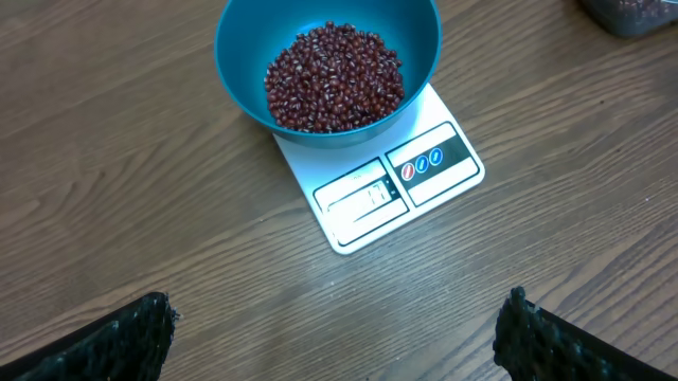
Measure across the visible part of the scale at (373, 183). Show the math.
Real span: about 15.1 cm
Edges: (307, 198), (454, 119)
Span in pixels = sqrt((454 - 307)^2 + (198 - 119)^2) = 167 px
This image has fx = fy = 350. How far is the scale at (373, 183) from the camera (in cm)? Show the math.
Distance = focal length * real span / span in pixels = 350 * 15.1 / 167 = 31.6 cm
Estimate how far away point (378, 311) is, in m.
0.29
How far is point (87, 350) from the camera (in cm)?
6.4
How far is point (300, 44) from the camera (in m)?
0.32
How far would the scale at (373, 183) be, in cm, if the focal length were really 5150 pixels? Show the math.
Distance = focal length * real span / span in pixels = 5150 * 15.1 / 167 = 465.7 cm
